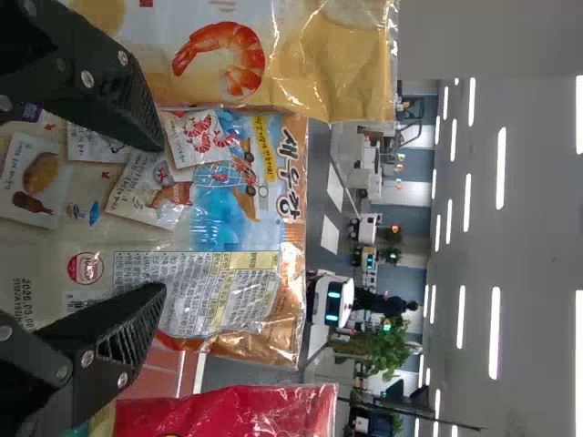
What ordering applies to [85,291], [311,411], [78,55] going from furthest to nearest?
[311,411]
[85,291]
[78,55]

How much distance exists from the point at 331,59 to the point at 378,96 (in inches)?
1.30

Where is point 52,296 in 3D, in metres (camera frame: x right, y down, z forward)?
(-0.115, 0.038, 0.169)

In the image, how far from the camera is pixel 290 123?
20.7cm

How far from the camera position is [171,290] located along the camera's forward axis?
17.4 centimetres

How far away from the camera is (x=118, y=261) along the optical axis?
16.9cm

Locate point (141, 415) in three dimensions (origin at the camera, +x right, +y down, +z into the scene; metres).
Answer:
(-0.086, 0.112, 0.199)

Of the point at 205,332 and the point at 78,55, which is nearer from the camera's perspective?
the point at 78,55

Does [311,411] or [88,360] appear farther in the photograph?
[311,411]

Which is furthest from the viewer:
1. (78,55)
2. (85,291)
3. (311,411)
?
(311,411)

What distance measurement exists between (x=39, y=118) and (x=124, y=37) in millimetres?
63

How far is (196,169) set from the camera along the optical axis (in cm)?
18.2

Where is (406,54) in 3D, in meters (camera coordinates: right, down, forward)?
(0.610, -0.894, 1.959)

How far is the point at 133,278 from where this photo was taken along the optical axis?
6.66 inches

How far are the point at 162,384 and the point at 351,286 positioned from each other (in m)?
4.352

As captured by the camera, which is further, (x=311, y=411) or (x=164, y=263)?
(x=311, y=411)

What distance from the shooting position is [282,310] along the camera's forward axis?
195 millimetres

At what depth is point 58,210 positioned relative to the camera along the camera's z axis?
0.552 ft

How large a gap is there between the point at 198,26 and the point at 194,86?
0.099ft

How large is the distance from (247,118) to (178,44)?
53 mm

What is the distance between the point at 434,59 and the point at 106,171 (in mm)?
2151

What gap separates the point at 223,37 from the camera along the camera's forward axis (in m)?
0.189

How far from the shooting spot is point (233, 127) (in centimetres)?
19.6
